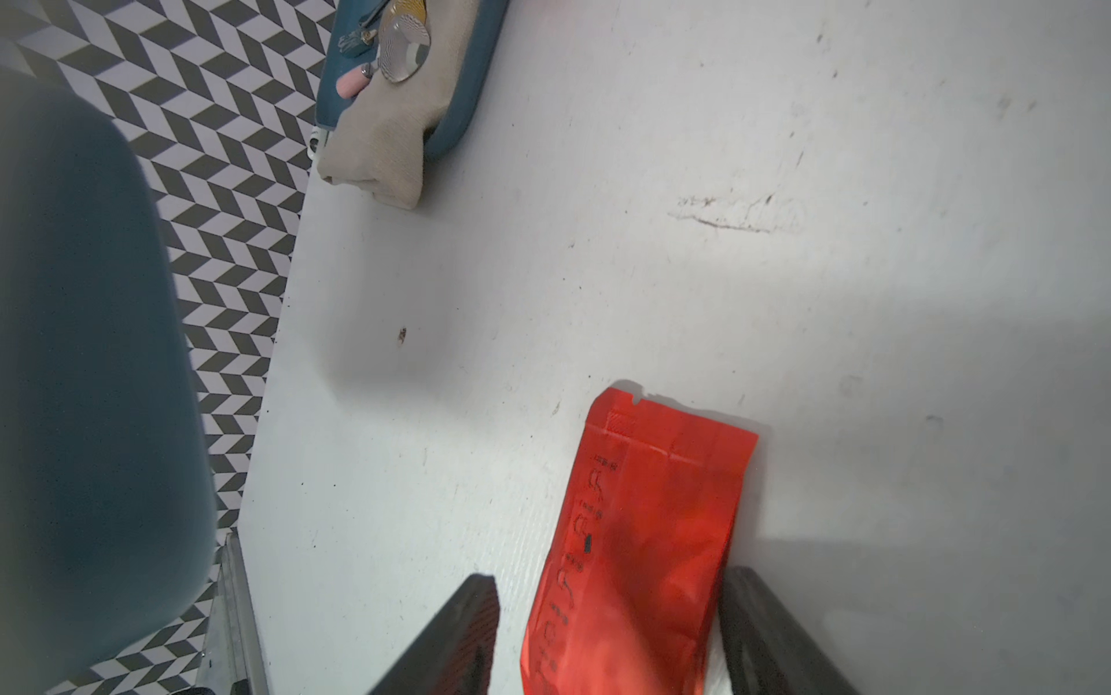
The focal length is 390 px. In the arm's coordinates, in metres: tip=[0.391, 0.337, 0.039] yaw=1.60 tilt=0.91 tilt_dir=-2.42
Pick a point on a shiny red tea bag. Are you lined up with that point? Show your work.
Shiny red tea bag: at (655, 511)
Spot straight below the gripper: (602, 568)
Offset right in the picture: about 0.014 m
Offset up in the picture: about 0.015 m
Picture right, in the arm's axes = (cos(yaw), sin(yaw)) = (cos(1.60), sin(1.60)) = (-0.029, 1.000)
Picture up, in the arm's axes = (-sin(yaw), cos(yaw)) = (-1.000, -0.029)
Move = offset right * picture right + offset up * picture up = 0.014 * (-0.029, 1.000) + 0.015 * (-1.000, -0.029) = (-0.015, 0.014) m
Target = tip + move = (0.391, 0.337) + (-0.015, 0.014) = (0.376, 0.351) m
Distance to move = sqrt((-0.015)^2 + 0.014^2) = 0.021 m
Lined up (within 0.02 m)? 0.021 >= 0.02, so no
